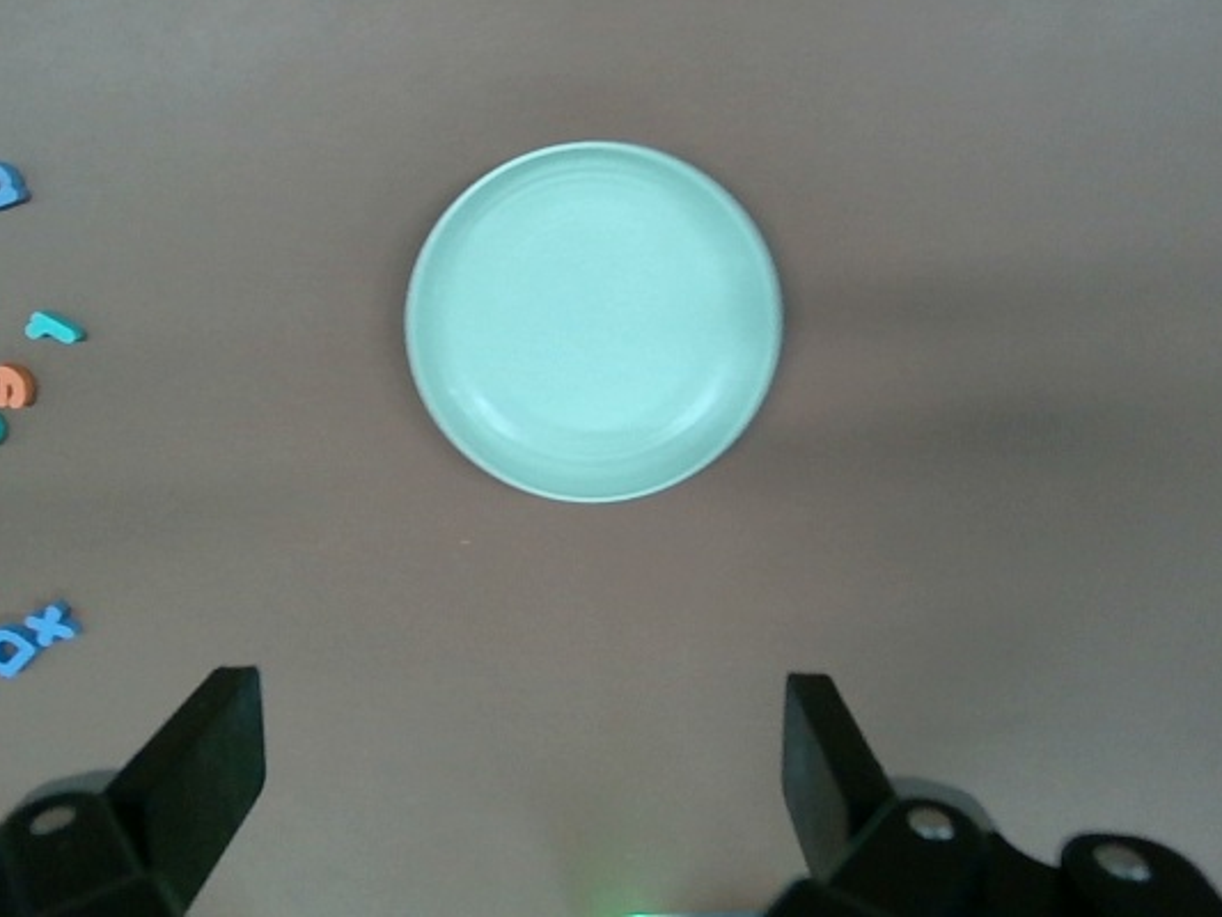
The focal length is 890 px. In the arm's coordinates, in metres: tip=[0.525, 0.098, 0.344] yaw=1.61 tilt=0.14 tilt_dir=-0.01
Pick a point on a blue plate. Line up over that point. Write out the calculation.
Blue plate: at (597, 310)
Spot straight below the gripper: (568, 322)
Error right in the image ≈ 0.016 m
Error up in the image ≈ 0.006 m
Image right, in the arm's axes = (cos(yaw), sin(yaw)) = (cos(1.61), sin(1.61)) = (-0.039, 0.999)
Image up, in the arm's axes = (-sin(yaw), cos(yaw)) = (-0.999, -0.039)
Move = error right × image right + error up × image up = 0.016 × (-0.039, 0.999) + 0.006 × (-0.999, -0.039) = (-0.007, 0.016) m
New position = tip + move = (0.525, 0.098) + (-0.007, 0.016) = (0.518, 0.114) m
Length of the move = √((-0.007)² + 0.016²) = 0.017 m
Lined up already (within 0.02 m)? 0.017 < 0.02, so yes
